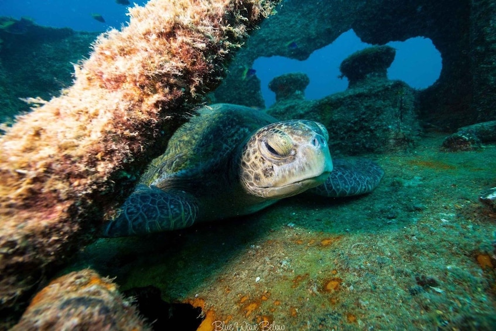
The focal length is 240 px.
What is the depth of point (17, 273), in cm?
23.3
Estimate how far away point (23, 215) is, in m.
0.241
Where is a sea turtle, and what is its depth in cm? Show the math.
Position in the image: (237, 171)
Edges: (106, 225), (373, 162)
Apparent span = sqrt((373 - 106)**2 + (225 - 162)**2) = 274 px
Physical span ~ 58.0 cm
Depth = focal length * physical span / apparent span = 240 * 58.0 / 274 = 50.8 cm
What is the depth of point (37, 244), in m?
0.244
